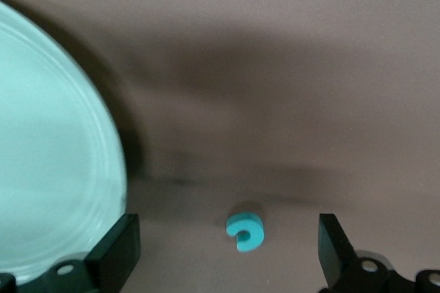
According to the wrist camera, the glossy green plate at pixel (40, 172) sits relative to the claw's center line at 1.9 cm up.
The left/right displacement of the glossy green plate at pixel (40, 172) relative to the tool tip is 11.1 cm left.
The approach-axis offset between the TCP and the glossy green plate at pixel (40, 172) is 2.3 cm.
